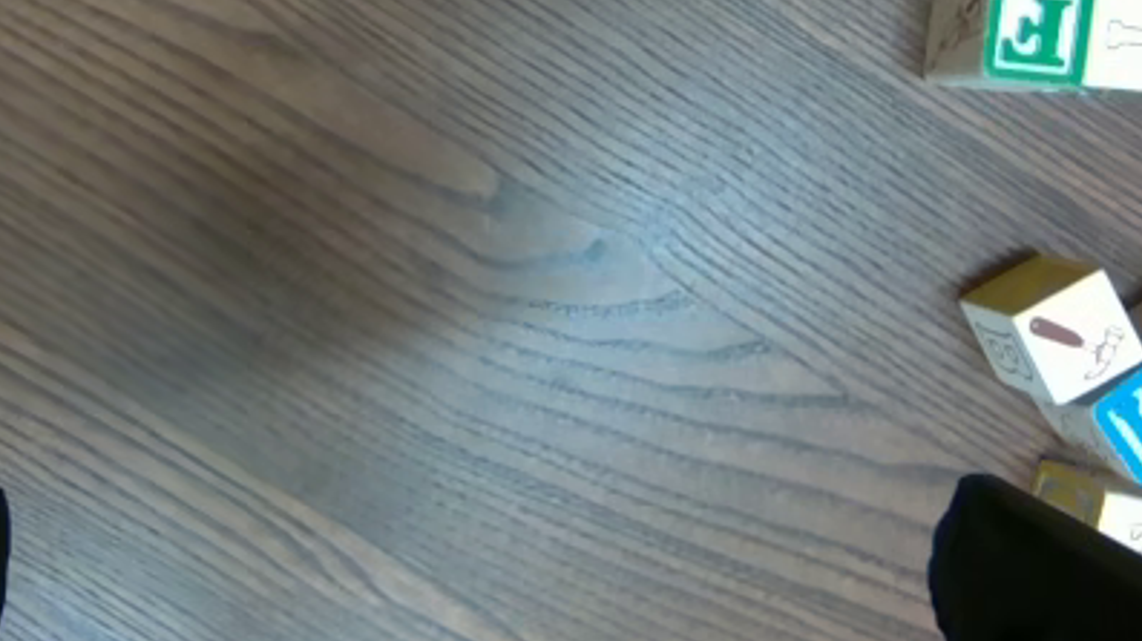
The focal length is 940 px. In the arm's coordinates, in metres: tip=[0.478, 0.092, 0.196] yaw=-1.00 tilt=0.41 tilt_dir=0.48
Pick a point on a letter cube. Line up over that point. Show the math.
Letter cube: pixel (1048, 314)
Where the gripper would land: (406, 276)
Error right in the image ≈ 0.187 m
Error up in the image ≈ -0.006 m
Image right, in the arm's axes = (cos(yaw), sin(yaw)) = (cos(-1.00), sin(-1.00)) = (0.540, -0.841)
Image up, in the arm's axes = (-sin(yaw), cos(yaw)) = (0.841, 0.540)
Move = error right × image right + error up × image up = 0.187 × (0.540, -0.841) + (-0.006) × (0.841, 0.540) = (0.096, -0.161) m
Target = tip + move = (0.478, 0.092) + (0.096, -0.161) = (0.574, -0.069) m
Distance to move = √(0.096² + (-0.161)²) = 0.187 m
Already lined up (within 0.02 m)? 0.187 ≥ 0.02, so no
